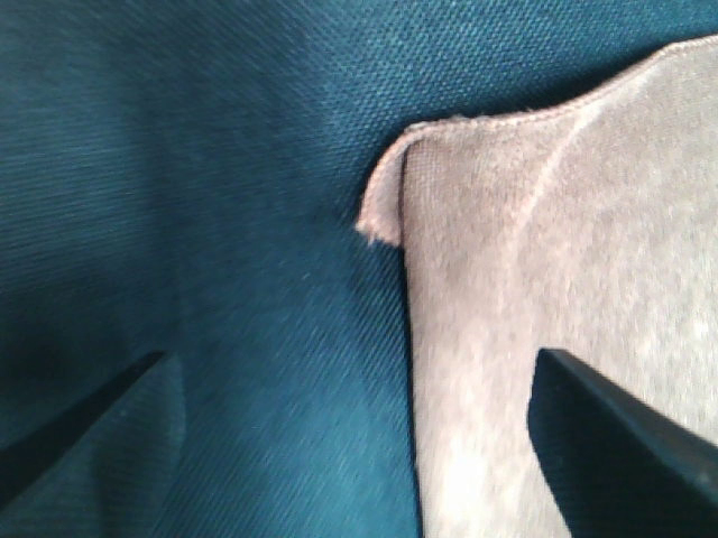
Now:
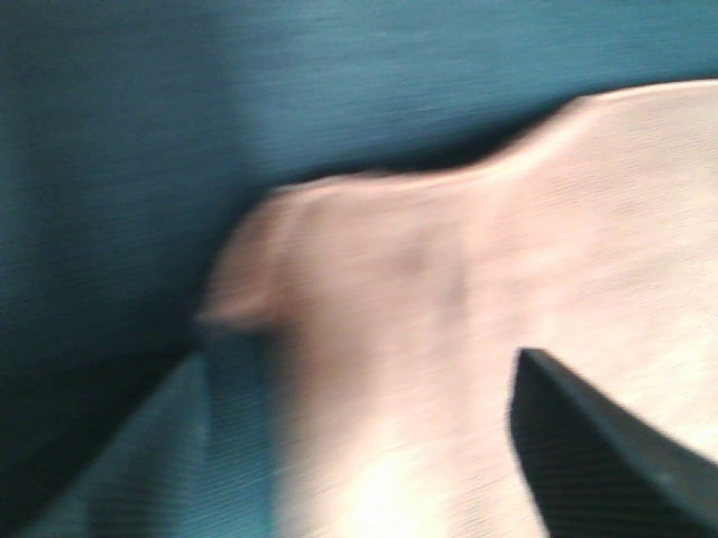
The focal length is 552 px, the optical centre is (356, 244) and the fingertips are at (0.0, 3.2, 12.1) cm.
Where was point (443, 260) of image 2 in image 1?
[527, 189]
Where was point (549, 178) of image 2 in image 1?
[623, 119]
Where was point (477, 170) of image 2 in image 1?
[563, 110]
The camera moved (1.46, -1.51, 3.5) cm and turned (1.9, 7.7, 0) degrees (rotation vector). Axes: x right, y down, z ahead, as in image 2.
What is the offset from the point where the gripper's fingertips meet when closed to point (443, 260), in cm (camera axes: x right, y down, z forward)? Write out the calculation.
Same point in image 1: (527, 189)
Lens distortion: small
Without the rotation = (527, 189) rotated by (-1.9, -7.7, 0) degrees = (448, 209)
Shift in y = 209 − 260 = -51 px
Pixels from centre = 209 − 244 = -35 px
Depth = (focal length × move down − pixels from centre × move ahead) ÷ shift = (552 × (-1.51) − (-35) × 3.5) ÷ (-51) = (-833.52 − (-122.5)) ÷ (-51) = -711.02 ÷ (-51) = 13.9 cm
Right of the camera = (x − centre x) × depth ÷ focal length = (443 − 356) × 13.9 ÷ 552 = 2.2 cm
Down from the camera = (y − centre y) × depth ÷ focal length = (260 − 244) × 13.9 ÷ 552 = 0.4 cm
Offset = (right, down, depth) − fingertips = (2.2, 0.4, 13.9) − (0.0, 3.2, 12.1) = (2.2, -2.8, 1.8) cm
Would the fingertips close on that exact spot? no
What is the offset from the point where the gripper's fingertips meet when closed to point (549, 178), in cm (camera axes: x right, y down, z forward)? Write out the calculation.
Same point in image 1: (623, 119)
Lens distortion: small
Without the rotation = (623, 119) rotated by (-1.9, -7.7, 0) degrees = (535, 144)
Shift in y = 144 − 178 = -34 px
Pixels from centre = 144 − 244 = -100 px
Depth = (focal length × move down − pixels from centre × move ahead) ÷ shift = (552 × (-1.51) − (-100) × 3.5) ÷ (-34) = (-833.52 − (-350)) ÷ (-34) = -483.52 ÷ (-34) = 14.2 cm
Right of the camera = (x − centre x) × depth ÷ focal length = (549 − 356) × 14.2 ÷ 552 = 5.0 cm
Down from the camera = (y − centre y) × depth ÷ focal length = (178 − 244) × 14.2 ÷ 552 = -1.7 cm
Offset = (right, down, depth) − fingertips = (5.0, -1.7, 14.2) − (0.0, 3.2, 12.1) = (5.0, -4.9, 2.1) cm
Would the fingertips close on that exact spot? no
